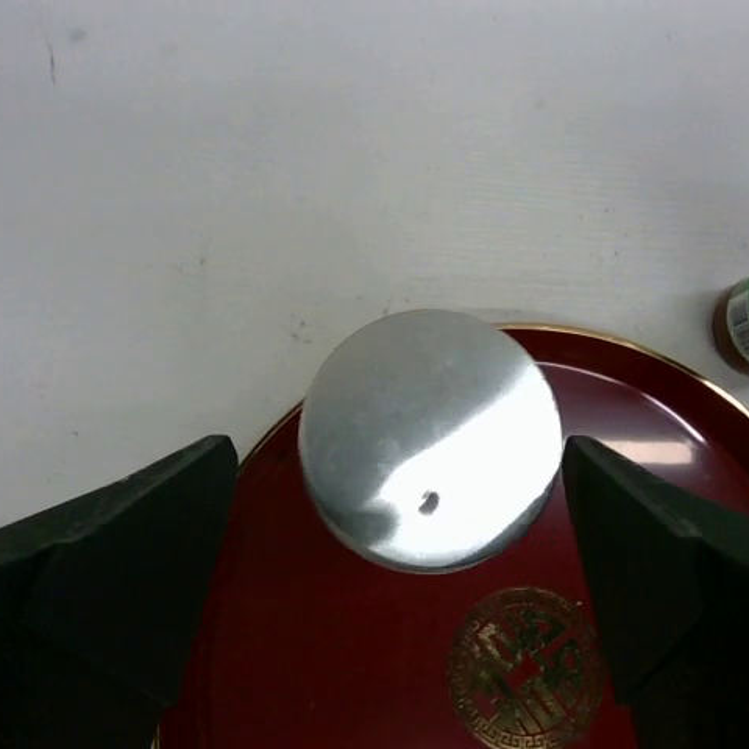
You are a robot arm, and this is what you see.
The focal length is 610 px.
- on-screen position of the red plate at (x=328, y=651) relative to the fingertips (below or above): Below.
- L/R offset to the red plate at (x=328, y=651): Left by 0.033 m.
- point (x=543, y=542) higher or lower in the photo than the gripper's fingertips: Lower.
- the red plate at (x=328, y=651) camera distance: 0.261 m.
